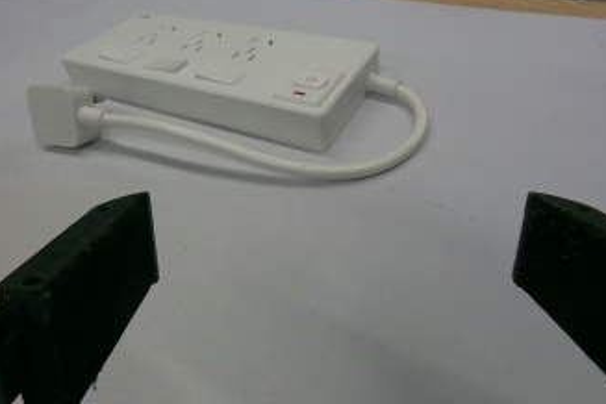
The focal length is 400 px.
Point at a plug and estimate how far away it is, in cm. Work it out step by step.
Pixel: (56, 102)
Opposite edges: (63, 86), (63, 145)
Size in pixels = 145 - 86 = 59 px
True size ≈ 3.5 cm
Distance = focal length × true size / size in pixels = 400 × 3.5 / 59 = 23.7 cm
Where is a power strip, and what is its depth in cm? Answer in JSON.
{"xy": [269, 84], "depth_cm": 23.0}
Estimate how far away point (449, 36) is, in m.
0.309
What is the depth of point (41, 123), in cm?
23.8
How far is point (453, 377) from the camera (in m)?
0.130
